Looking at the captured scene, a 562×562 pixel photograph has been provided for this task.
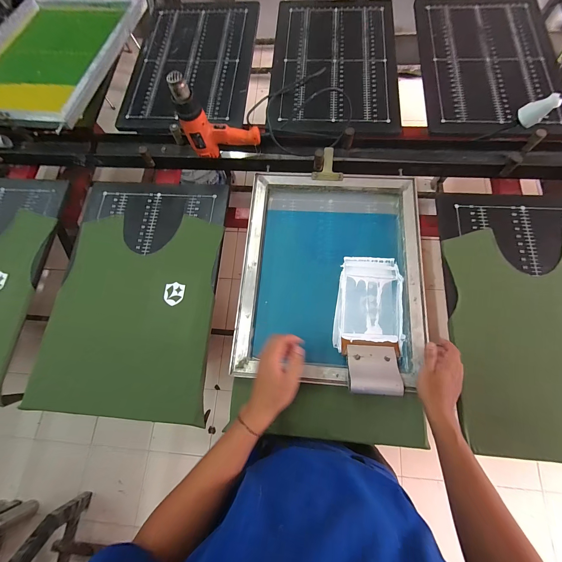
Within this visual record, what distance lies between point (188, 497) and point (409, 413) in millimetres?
436

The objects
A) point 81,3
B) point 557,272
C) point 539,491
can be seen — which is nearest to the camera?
point 557,272

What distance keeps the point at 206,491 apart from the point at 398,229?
660 millimetres

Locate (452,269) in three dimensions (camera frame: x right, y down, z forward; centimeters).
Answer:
(41.8, -2.8, 63.9)

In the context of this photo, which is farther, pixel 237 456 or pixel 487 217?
pixel 487 217

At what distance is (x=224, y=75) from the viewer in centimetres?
87.2

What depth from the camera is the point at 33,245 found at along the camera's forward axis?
2.450 ft

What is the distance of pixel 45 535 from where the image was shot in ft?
3.669

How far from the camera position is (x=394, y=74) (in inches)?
33.07

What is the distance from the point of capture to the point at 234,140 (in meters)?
0.715

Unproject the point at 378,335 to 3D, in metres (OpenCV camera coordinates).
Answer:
(0.220, 0.122, 0.591)

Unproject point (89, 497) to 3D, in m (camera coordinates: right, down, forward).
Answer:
(-0.984, 1.111, 1.348)

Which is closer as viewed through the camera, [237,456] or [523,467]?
[237,456]

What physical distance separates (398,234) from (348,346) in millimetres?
315

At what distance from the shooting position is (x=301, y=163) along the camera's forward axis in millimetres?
784

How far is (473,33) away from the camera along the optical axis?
0.866m

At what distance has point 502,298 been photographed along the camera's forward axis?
2.040 ft

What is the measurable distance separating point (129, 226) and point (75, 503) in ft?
4.839

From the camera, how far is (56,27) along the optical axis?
1.009 metres

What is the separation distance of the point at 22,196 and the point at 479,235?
1286mm

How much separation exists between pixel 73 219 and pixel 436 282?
1.161 meters

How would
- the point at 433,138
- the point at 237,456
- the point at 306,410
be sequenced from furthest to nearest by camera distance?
the point at 433,138 → the point at 306,410 → the point at 237,456

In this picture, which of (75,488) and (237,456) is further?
(75,488)
